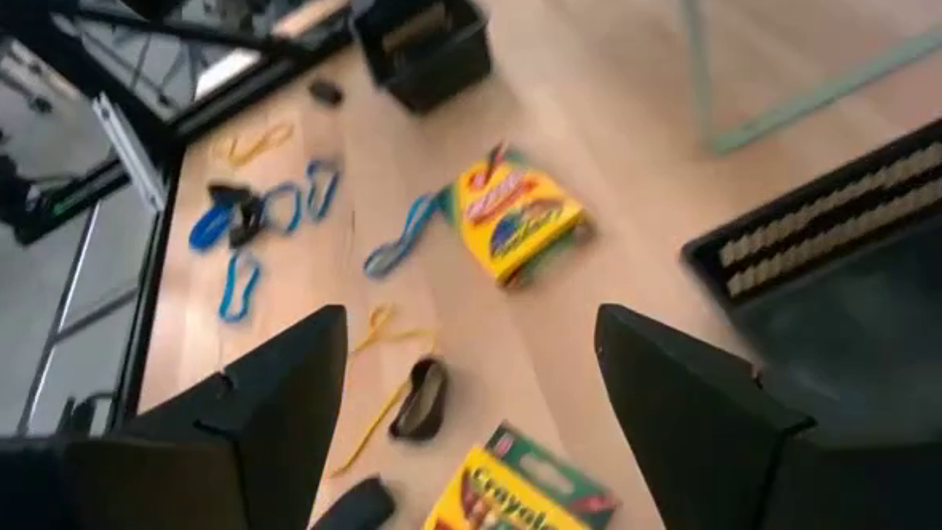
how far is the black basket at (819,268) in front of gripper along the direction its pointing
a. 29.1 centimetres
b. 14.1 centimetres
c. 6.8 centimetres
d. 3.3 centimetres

b. 14.1 centimetres

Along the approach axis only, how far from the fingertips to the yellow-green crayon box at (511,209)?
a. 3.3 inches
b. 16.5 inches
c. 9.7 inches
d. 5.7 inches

c. 9.7 inches

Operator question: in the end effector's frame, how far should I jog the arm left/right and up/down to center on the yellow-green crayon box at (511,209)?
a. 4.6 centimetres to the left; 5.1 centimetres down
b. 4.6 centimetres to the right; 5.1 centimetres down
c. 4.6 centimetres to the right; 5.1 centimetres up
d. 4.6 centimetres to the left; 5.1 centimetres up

b. 4.6 centimetres to the right; 5.1 centimetres down

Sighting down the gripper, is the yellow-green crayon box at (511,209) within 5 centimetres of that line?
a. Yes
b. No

b. No

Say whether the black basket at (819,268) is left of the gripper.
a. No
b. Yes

a. No

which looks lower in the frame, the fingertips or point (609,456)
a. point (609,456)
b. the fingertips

a. point (609,456)

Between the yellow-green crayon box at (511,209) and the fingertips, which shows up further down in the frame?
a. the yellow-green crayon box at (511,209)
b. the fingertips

b. the fingertips

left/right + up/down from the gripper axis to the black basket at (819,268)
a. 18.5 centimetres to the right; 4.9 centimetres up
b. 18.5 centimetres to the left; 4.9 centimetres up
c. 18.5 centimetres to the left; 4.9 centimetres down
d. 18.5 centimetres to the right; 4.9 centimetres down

d. 18.5 centimetres to the right; 4.9 centimetres down

